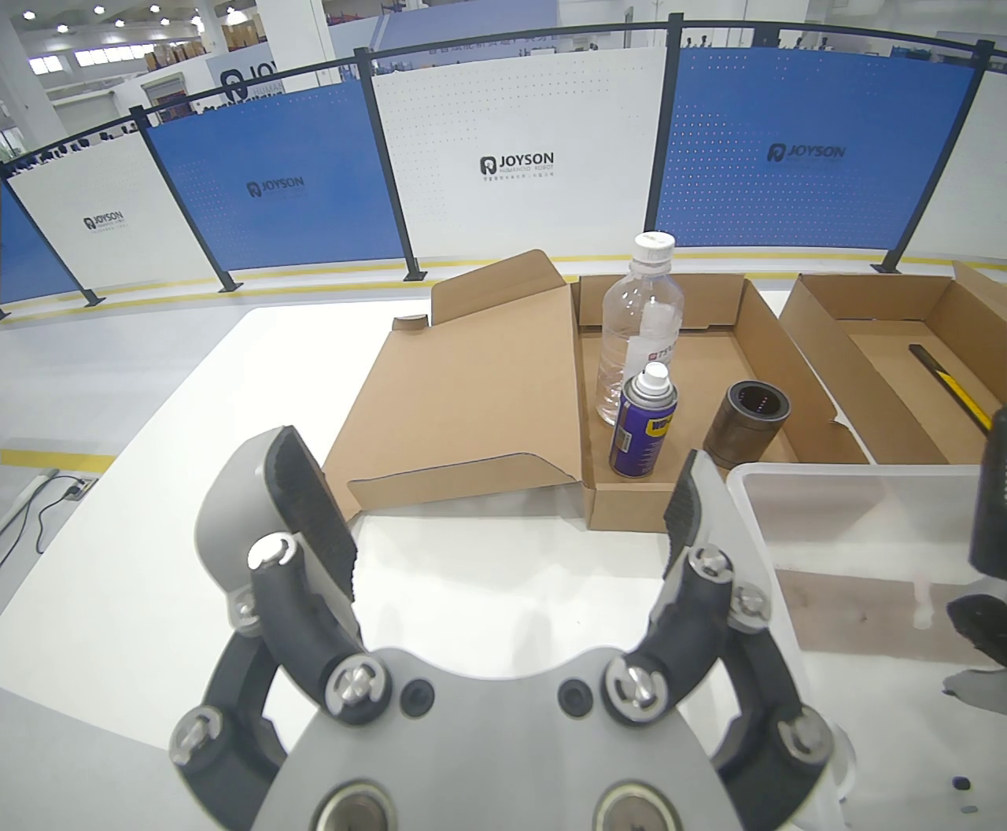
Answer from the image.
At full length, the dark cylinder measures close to 8cm.
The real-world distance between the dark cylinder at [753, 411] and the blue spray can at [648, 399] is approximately 12cm.
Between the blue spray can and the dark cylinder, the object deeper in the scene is the dark cylinder.
